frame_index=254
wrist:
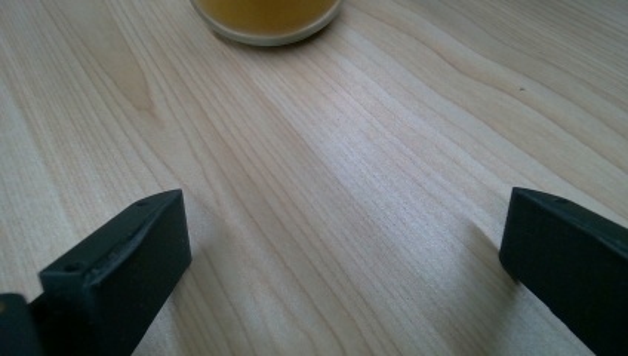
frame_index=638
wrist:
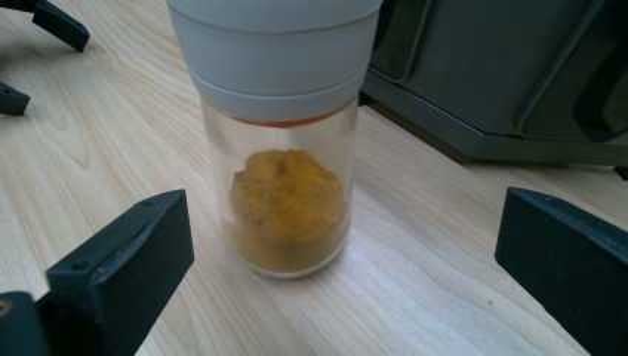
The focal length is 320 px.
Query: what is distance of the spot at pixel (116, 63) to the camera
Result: 233 mm
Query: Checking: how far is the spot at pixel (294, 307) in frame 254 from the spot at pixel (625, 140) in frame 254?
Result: 32 mm
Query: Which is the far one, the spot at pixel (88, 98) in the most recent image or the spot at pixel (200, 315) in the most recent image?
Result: the spot at pixel (88, 98) in the most recent image
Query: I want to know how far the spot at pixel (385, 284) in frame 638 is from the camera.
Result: 134 mm
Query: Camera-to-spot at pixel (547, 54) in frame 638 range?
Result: 134 mm
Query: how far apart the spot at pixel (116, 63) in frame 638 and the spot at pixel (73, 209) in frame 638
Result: 131 mm
